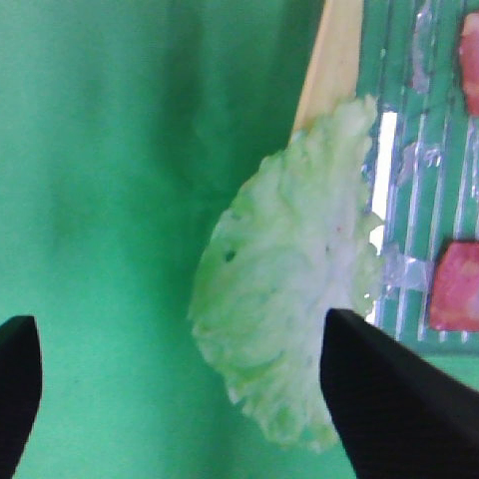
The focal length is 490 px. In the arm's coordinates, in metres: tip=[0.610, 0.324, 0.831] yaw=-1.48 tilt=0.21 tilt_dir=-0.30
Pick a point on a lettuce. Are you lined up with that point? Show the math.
Lettuce: at (287, 256)
Where the gripper would land: (156, 250)
Error right in the image ≈ 0.038 m
Error up in the image ≈ 0.014 m
Image right, in the arm's axes = (cos(yaw), sin(yaw)) = (cos(-1.48), sin(-1.48)) = (0.091, -0.996)
Image up, in the arm's axes = (-sin(yaw), cos(yaw)) = (0.996, 0.091)
Move = error right × image right + error up × image up = 0.038 × (0.091, -0.996) + 0.014 × (0.996, 0.091) = (0.017, -0.037) m
Target = tip + move = (0.610, 0.324) + (0.017, -0.037) = (0.627, 0.287) m
Distance to move = √(0.017² + (-0.037)²) = 0.041 m
Lined up (within 0.02 m)? 0.041 ≥ 0.02, so no
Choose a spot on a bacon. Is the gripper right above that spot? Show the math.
Bacon: at (478, 50)
Where the gripper would land: (156, 250)
Error right in the image ≈ 0.139 m
Error up in the image ≈ 0.090 m
Image right, in the arm's axes = (cos(yaw), sin(yaw)) = (cos(-1.48), sin(-1.48)) = (0.091, -0.996)
Image up, in the arm's axes = (-sin(yaw), cos(yaw)) = (0.996, 0.091)
Move = error right × image right + error up × image up = 0.139 × (0.091, -0.996) + 0.090 × (0.996, 0.091) = (0.102, -0.130) m
Target = tip + move = (0.610, 0.324) + (0.102, -0.130) = (0.712, 0.194) m
Distance to move = √(0.102² + (-0.130)²) = 0.165 m
Lined up (within 0.02 m)? 0.165 ≥ 0.02, so no
